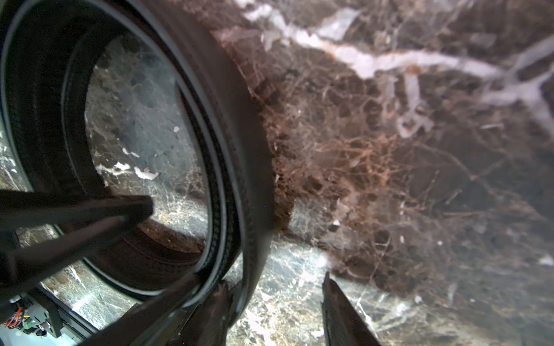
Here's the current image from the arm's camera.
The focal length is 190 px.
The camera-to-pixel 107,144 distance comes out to 0.134 meters.
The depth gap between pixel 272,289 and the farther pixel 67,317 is 0.153 meters.
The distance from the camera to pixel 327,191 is 0.090 meters.
